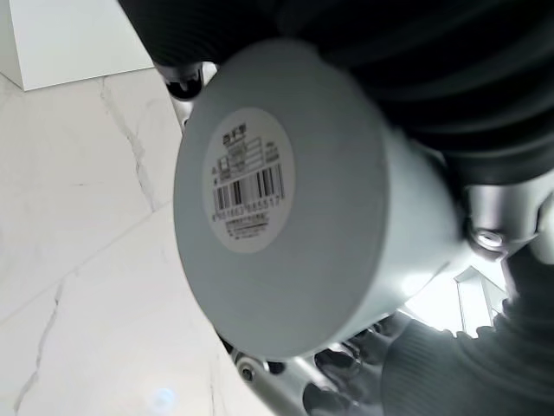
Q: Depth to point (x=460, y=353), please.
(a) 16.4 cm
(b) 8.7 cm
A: b
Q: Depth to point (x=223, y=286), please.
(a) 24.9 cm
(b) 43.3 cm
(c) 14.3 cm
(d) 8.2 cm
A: d
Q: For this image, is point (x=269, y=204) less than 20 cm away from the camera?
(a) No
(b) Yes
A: b
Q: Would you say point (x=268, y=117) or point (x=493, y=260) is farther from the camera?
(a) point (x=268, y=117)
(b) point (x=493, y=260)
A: b
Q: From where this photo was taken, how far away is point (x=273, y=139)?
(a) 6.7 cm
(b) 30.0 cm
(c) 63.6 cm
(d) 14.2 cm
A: a
